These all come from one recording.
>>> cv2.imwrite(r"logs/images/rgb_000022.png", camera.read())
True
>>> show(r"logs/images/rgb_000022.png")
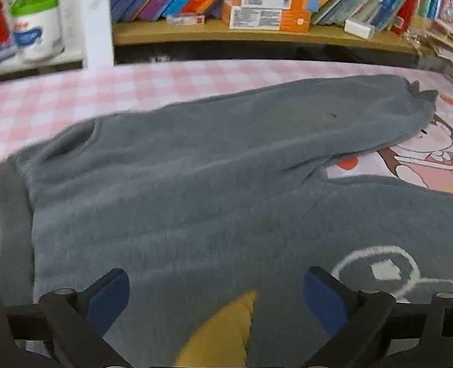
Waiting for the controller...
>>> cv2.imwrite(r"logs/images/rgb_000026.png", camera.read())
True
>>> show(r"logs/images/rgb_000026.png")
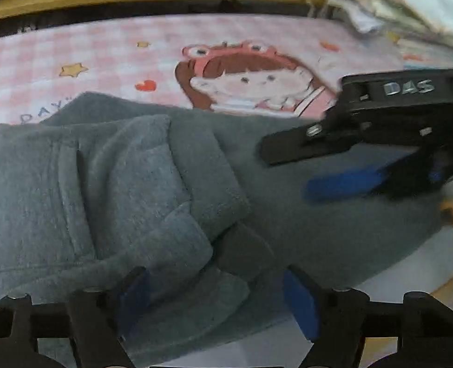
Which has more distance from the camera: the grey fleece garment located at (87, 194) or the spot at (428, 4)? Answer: the spot at (428, 4)
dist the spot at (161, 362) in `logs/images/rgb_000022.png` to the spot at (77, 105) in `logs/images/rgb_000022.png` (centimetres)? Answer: ~32.3 centimeters
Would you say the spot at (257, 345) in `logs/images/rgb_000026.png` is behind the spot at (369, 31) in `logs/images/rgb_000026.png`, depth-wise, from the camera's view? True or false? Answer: false
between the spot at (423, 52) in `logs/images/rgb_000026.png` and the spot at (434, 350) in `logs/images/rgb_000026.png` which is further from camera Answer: the spot at (423, 52) in `logs/images/rgb_000026.png`
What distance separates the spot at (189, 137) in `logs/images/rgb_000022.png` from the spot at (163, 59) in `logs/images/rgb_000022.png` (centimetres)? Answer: ~28.3 centimeters
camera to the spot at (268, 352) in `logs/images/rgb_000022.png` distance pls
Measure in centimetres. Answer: ~18.6 centimeters
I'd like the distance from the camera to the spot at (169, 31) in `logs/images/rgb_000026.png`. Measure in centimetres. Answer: ~47.8 centimeters
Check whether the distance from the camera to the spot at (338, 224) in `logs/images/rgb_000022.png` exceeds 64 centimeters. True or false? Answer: false
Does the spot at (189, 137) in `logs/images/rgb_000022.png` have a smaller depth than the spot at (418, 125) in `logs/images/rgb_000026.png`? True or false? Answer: false
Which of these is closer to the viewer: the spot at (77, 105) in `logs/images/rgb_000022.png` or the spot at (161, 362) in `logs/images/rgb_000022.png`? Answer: the spot at (161, 362) in `logs/images/rgb_000022.png`
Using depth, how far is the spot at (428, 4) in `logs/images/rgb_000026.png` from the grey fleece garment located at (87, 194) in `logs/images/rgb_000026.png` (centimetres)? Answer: ~77.6 centimeters
